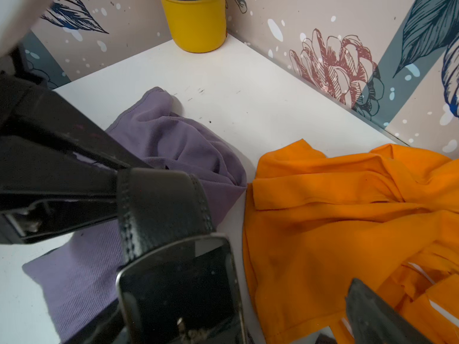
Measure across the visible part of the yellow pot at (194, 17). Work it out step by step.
Physical span ≈ 14.8 cm
Edge pixels: (169, 26), (226, 26)
Span in pixels = 226 - 169 = 57 px
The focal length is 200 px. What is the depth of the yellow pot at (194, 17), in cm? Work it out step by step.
Depth = focal length × physical span / span in pixels = 200 × 14.8 / 57 = 51.9 cm
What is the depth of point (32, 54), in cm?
46.3
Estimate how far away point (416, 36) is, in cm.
35.2
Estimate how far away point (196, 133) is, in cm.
34.0
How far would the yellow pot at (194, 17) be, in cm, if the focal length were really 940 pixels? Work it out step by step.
Depth = focal length × physical span / span in pixels = 940 × 14.8 / 57 = 244.1 cm
